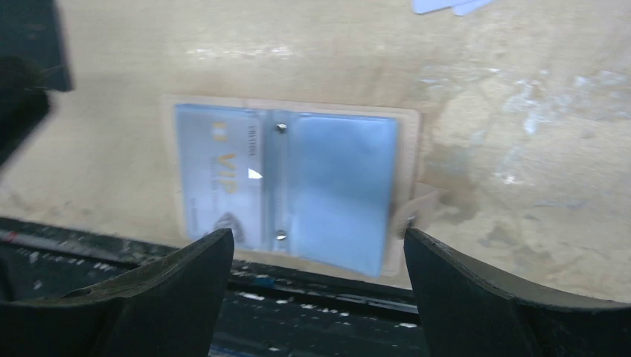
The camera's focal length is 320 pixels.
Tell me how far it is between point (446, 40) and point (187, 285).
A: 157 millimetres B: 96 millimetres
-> A
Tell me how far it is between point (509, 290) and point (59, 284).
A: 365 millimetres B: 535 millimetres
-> A
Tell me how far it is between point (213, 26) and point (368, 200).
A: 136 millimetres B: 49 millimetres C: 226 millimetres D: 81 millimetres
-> A
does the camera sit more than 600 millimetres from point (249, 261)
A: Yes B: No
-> B
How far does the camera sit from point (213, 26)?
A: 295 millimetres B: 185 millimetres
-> B
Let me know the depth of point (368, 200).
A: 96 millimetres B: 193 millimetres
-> B
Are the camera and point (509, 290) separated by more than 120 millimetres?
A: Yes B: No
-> B
